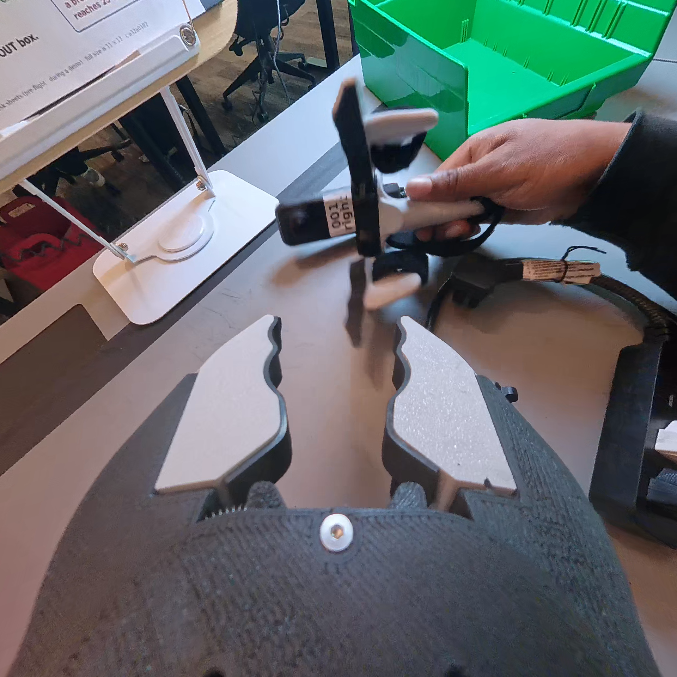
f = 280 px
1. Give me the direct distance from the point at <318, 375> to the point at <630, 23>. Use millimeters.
467
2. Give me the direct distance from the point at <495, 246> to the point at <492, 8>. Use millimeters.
401
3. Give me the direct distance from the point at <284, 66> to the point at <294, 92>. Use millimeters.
144
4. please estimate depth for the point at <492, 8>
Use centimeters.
40.2
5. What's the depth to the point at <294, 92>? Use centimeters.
192.9
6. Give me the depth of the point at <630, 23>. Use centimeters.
28.4
